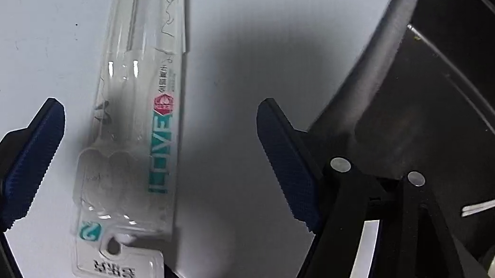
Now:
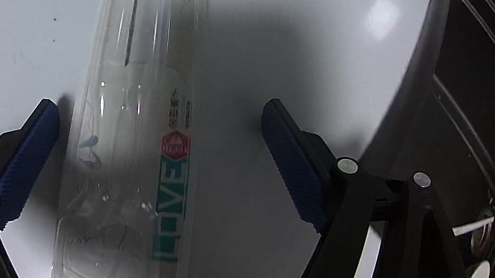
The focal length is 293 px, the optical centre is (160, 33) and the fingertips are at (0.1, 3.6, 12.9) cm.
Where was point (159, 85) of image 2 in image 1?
[152, 64]
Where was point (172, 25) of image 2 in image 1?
[160, 20]
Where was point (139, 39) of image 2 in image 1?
[137, 33]
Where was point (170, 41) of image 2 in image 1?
[159, 32]
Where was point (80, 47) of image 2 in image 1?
[95, 41]
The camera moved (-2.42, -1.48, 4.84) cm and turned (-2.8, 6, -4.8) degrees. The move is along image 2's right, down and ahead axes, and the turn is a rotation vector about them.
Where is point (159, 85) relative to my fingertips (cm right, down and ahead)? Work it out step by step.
Match in image 1: (152, 64)
Lens distortion: small
Without the rotation = (152, 64) rotated by (2.8, -6, 4.8) degrees = (119, 48)
Disparity in x = 119 - 159 = -40 px
Pixels from centre = 119 - 160 = -41 px
Depth = (focal length * move right - pixels from centre * move ahead) / disparity = (293 * (-2.42) - (-41) * 4.84) / (-40) = (-709.06 - (-198.44)) / (-40) = -510.62 / (-40) = 12.8 cm
Right of the camera = (x - centre x) * depth / focal length = (159 - 160) * 12.8 / 293 = 0.0 cm
Down from the camera = (y - centre y) * depth / focal length = (85 - 33) * 12.8 / 293 = 2.3 cm
From the fingertips = (right, down, depth) - fingertips = (0.0, 2.3, 12.8) - (0.1, 3.6, 12.9) = (-0.1, -1.3, -0.1) cm
Between the fingers? maybe
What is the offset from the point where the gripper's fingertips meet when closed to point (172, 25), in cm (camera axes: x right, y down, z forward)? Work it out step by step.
Match in image 1: (160, 20)
Lens distortion: small
Without the rotation = (160, 20) rotated by (2.8, -6, 4.8) degrees = (131, 4)
Disparity in x = 131 - 172 = -41 px
Pixels from centre = 131 - 160 = -29 px
Depth = (focal length * move right - pixels from centre * move ahead) / disparity = (293 * (-2.42) - (-29) * 4.84) / (-41) = (-709.06 - (-140.36)) / (-41) = -568.7 / (-41) = 13.9 cm
Right of the camera = (x - centre x) * depth / focal length = (172 - 160) * 13.9 / 293 = 0.6 cm
Down from the camera = (y - centre y) * depth / focal length = (25 - 33) * 13.9 / 293 = -0.4 cm
From the fingertips = (right, down, depth) - fingertips = (0.6, -0.4, 13.9) - (0.1, 3.6, 12.9) = (0.5, -4.0, 1.0) cm
Between the fingers? no
